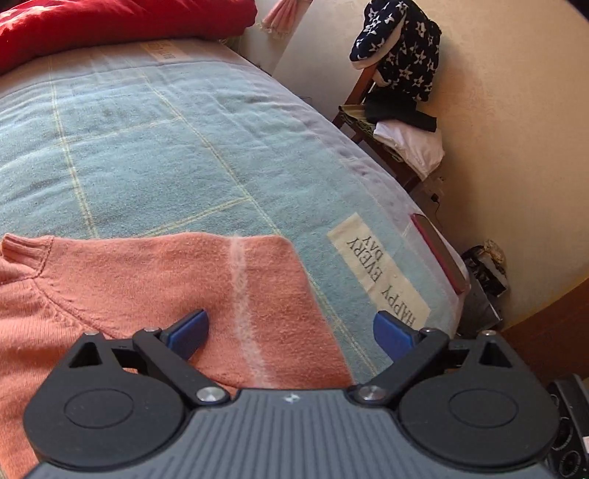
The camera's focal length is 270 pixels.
Relative to the camera, the spot at pixel [472, 75] sits at a depth of 0.90 m.
Relative to the camera, the spot at pixel [504, 204] sits at a depth of 1.06 m.
Relative to the camera, the spot at pixel [350, 325] sits at a depth of 0.26 m.
Relative to the camera, the spot at pixel [447, 112] sits at a depth of 1.07 m.
